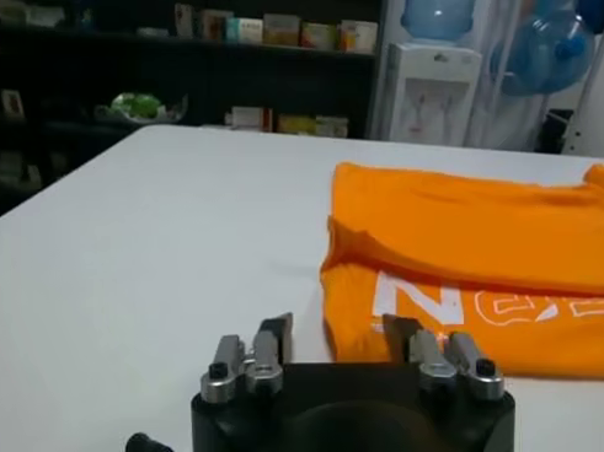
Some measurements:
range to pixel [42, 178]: 1749 millimeters
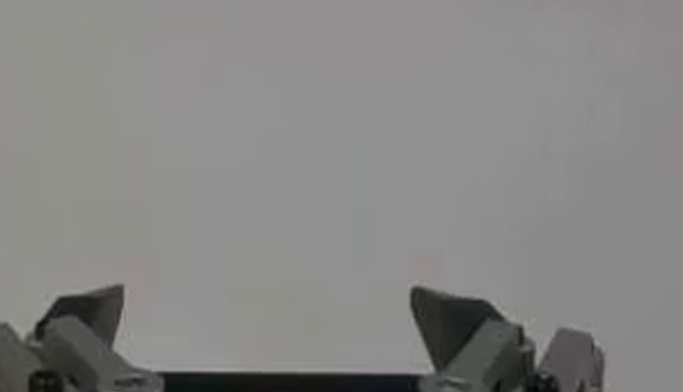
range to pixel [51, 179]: 344 millimeters
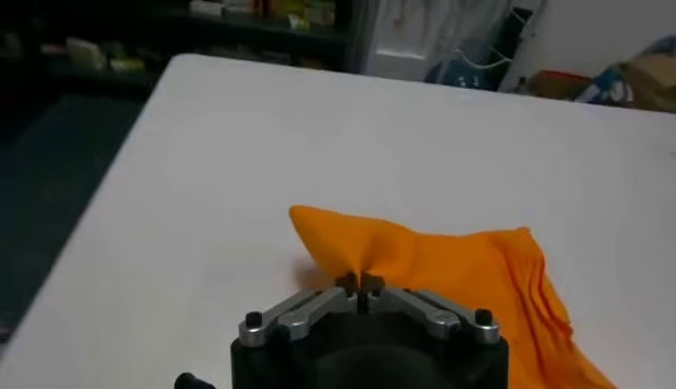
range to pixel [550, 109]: 647 millimeters
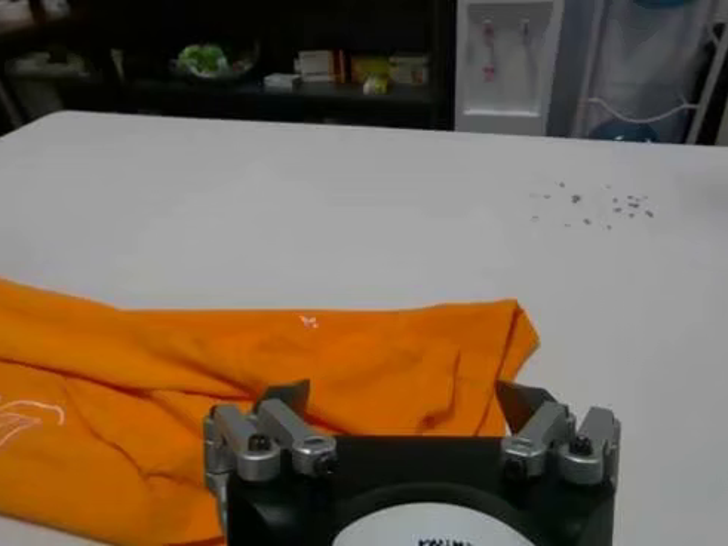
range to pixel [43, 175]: 662 millimeters
